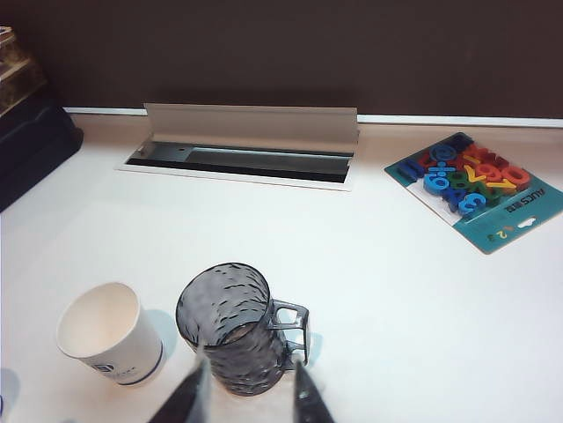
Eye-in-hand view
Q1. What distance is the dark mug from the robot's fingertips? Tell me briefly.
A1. Approximately 12.5 inches.

